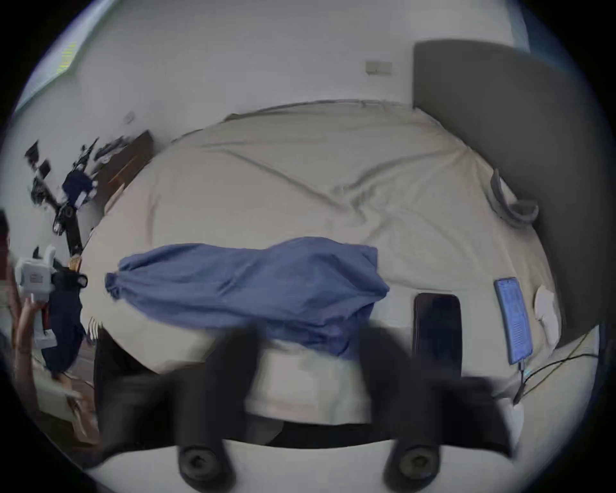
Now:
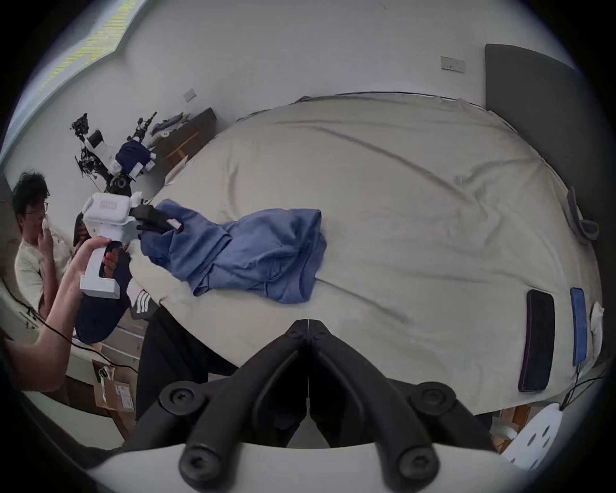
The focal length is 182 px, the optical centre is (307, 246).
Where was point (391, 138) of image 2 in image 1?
[286, 155]
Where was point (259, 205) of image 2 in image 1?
[166, 236]
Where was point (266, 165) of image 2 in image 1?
[178, 196]
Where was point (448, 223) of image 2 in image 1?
[312, 236]
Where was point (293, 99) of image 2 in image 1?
[222, 118]
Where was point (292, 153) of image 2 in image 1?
[200, 181]
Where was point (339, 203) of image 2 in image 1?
[221, 230]
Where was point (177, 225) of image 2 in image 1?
moved
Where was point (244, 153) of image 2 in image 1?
[166, 182]
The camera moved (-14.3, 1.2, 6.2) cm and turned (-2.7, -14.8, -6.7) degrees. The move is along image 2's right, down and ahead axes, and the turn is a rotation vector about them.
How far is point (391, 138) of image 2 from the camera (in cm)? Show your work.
Same point in image 1: (286, 155)
Lens distortion: too large to triangulate
Depth by eye ≈ 44.1 cm
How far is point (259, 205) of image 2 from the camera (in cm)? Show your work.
Same point in image 1: (166, 236)
Lens distortion: too large to triangulate
Depth by eye ≈ 41.1 cm
